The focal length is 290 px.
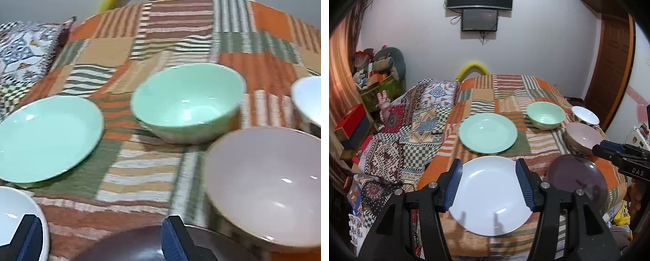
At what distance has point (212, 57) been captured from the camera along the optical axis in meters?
0.557

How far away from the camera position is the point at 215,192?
0.801ft

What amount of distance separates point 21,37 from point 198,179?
70.0 cm

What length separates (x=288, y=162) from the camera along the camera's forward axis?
0.283 metres

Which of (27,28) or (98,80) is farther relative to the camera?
(27,28)

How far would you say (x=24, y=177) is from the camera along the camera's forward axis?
1.091 feet

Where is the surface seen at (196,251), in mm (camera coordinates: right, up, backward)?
(14, -41, -91)

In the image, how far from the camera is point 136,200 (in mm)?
287

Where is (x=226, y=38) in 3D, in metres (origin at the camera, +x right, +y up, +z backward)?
(0.159, 0.212, -0.633)

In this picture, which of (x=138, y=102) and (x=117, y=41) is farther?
(x=117, y=41)

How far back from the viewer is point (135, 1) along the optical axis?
1.434m

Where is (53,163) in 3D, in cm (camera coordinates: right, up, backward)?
(-14.2, -4.4, -36.0)

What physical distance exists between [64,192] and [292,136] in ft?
0.873

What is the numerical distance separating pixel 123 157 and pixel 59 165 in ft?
0.279

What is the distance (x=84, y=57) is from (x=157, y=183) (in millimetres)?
474

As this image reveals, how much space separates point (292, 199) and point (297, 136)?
65 millimetres

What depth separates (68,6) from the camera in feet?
4.753

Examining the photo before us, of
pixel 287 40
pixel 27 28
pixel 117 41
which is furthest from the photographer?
pixel 27 28

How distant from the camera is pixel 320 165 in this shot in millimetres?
263

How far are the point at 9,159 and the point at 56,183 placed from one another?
0.334ft

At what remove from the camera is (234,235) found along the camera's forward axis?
24.4 cm

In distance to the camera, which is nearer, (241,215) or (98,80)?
(241,215)

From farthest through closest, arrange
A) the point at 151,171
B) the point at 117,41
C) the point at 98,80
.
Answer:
the point at 117,41 → the point at 98,80 → the point at 151,171
